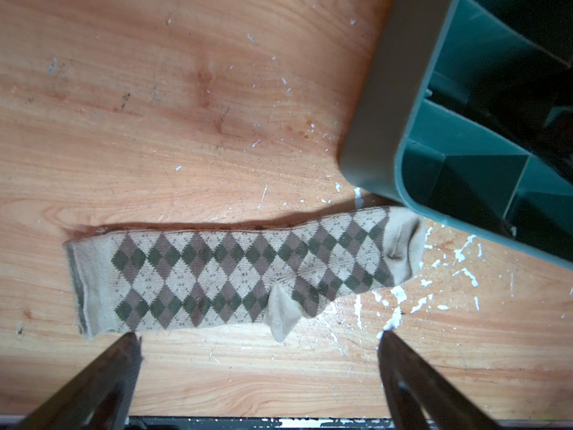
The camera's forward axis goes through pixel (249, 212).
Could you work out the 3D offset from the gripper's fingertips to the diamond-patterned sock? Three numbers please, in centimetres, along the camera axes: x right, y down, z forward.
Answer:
(-8.6, 0.6, 10.6)
